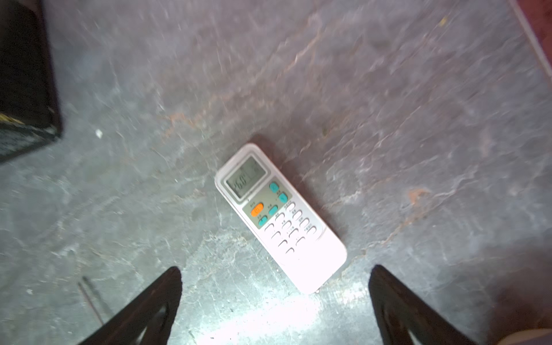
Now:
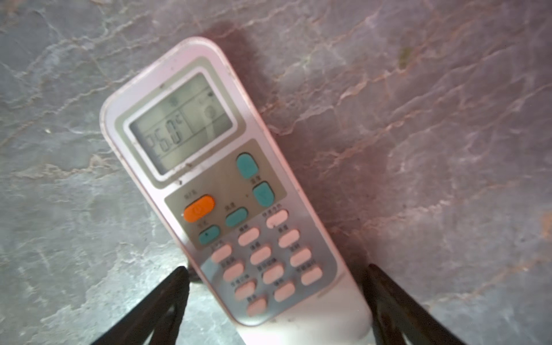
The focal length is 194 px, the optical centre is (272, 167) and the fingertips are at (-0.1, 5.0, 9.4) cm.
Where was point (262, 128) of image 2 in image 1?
[277, 171]
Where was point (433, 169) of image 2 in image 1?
[349, 177]
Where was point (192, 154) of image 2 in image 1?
[251, 187]
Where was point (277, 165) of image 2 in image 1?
[286, 185]
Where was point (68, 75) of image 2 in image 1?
[187, 157]
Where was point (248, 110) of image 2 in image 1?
[271, 165]
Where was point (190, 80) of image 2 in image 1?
[247, 159]
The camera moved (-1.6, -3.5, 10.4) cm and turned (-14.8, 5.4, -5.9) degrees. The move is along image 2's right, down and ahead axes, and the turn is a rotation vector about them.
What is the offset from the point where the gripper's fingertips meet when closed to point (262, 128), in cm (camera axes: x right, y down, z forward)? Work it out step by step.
Same point in image 1: (277, 171)
Lens distortion: small, but non-square pixels can throw off triangulation
Depth by eye ≈ 7.7 cm
Right of the camera = (x − centre x) × depth / focal length = (262 − 272) × 7.7 / 194 = -0.4 cm
Down from the camera = (y − centre y) × depth / focal length = (128 − 167) × 7.7 / 194 = -1.5 cm
From the fingertips = (right, down, depth) − fingertips = (-0.4, -1.5, 7.7) − (-0.1, 5.0, 9.4) = (-0.3, -6.5, -1.7) cm
Would the fingertips close on that exact spot? no
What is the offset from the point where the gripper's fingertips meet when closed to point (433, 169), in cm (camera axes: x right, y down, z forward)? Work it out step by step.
Same point in image 1: (349, 177)
Lens distortion: small
Without the rotation = (349, 177) rotated by (14.8, -5.4, 5.9) degrees = (331, 134)
Shift in x = 331 − 433 = -102 px
Pixels from centre = 331 − 272 = 59 px
Depth = (focal length × move right − pixels from centre × move ahead) / shift = (194 × (-1.6) − 59 × 10.4) / (-102) = (-310.4 − 613.6) / (-102) = -924 / (-102) = 9.1 cm
Right of the camera = (x − centre x) × depth / focal length = (433 − 272) × 9.1 / 194 = 7.6 cm
Down from the camera = (y − centre y) × depth / focal length = (169 − 167) × 9.1 / 194 = 0.1 cm
From the fingertips = (right, down, depth) − fingertips = (7.6, 0.1, 9.1) − (-0.1, 5.0, 9.4) = (7.7, -4.9, -0.3) cm
Would the fingertips close on that exact spot? no
